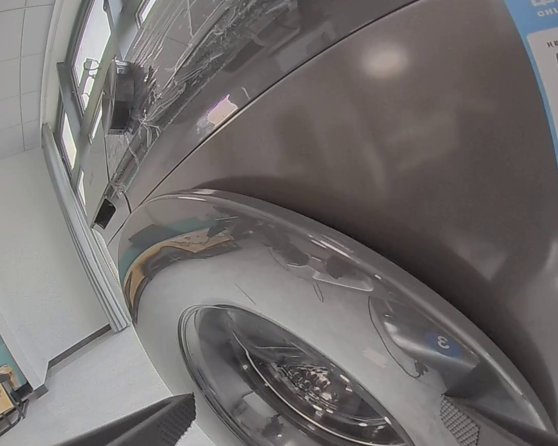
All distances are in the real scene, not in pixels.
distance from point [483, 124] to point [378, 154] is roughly 4 cm
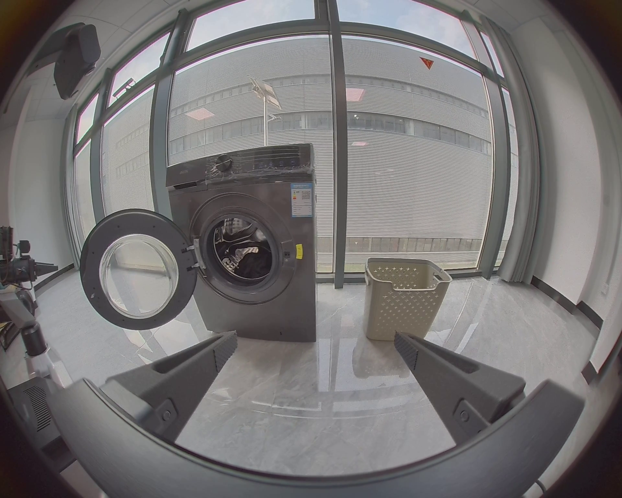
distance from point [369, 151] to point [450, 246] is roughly 102 cm
